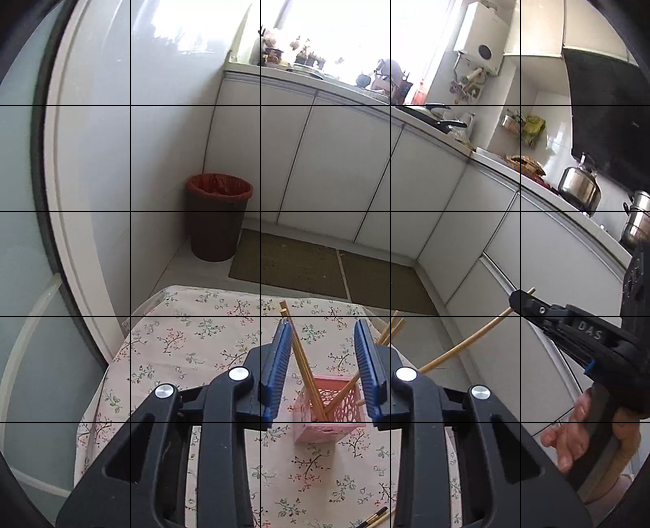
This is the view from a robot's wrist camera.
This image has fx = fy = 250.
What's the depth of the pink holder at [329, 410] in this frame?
308 millimetres
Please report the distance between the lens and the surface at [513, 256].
742 millimetres
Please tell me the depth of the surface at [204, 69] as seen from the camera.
564 millimetres
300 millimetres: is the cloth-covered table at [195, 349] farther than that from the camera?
yep
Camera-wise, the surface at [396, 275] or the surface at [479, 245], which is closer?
the surface at [479, 245]
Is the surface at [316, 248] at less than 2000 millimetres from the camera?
yep
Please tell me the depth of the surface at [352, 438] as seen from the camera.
336 millimetres
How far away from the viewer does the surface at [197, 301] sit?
452 millimetres
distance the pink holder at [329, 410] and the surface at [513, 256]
858 millimetres
